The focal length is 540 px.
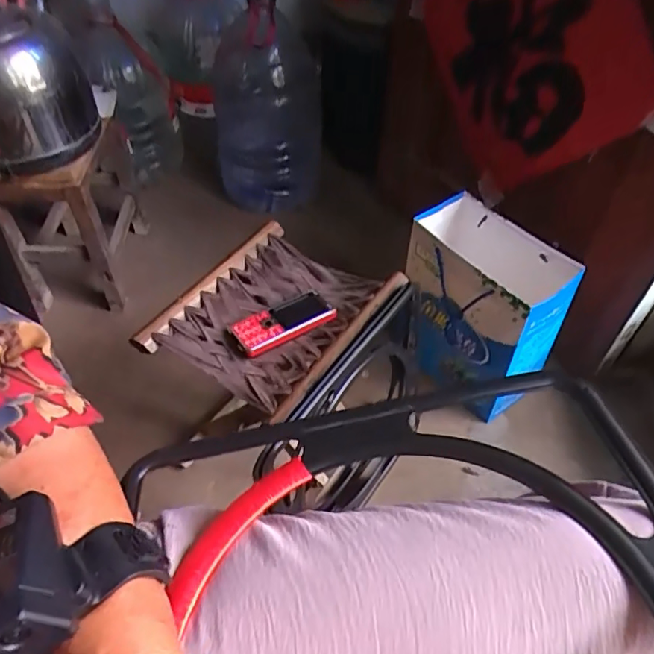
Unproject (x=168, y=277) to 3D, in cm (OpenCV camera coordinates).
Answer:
(-41.3, -12.9, 140.6)

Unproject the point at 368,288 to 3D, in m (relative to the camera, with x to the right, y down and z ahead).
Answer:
(0.056, -0.051, 0.738)

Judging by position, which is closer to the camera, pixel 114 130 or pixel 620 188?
pixel 620 188

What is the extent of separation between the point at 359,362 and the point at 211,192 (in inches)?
37.10

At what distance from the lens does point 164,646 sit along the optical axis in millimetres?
230

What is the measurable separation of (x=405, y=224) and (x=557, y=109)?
58.2 cm

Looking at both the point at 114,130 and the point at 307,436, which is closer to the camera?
the point at 307,436

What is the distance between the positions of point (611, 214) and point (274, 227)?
49.5 centimetres

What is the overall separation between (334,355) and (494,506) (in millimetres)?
329

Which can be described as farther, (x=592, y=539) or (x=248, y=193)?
(x=248, y=193)

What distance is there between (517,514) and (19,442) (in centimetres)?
27.6

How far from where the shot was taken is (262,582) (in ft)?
0.95

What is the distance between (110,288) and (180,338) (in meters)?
0.54

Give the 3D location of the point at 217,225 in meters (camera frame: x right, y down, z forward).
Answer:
(-0.287, -0.264, 1.424)

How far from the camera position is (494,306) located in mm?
792

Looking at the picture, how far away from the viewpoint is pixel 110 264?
1.06m

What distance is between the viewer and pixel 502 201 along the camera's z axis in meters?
1.02

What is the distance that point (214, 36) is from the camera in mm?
1325

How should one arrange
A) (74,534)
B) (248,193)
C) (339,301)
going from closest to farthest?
(74,534), (339,301), (248,193)

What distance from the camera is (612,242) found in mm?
845

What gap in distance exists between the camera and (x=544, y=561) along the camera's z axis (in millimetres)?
278

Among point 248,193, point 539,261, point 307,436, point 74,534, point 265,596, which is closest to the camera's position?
point 74,534

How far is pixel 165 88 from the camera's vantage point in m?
1.45
